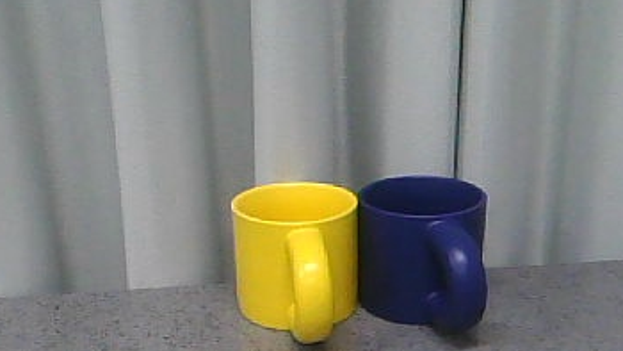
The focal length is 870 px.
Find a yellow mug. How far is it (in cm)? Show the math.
Pixel: (296, 227)
Opposite edges: (235, 262), (355, 262)
Span in pixels = 355 - 235 = 120 px
True span ~ 8.3 cm
Depth = focal length * true span / span in pixels = 870 * 8.3 / 120 = 60.2 cm
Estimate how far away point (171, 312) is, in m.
0.637
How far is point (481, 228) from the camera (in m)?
0.590
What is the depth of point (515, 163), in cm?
66.0
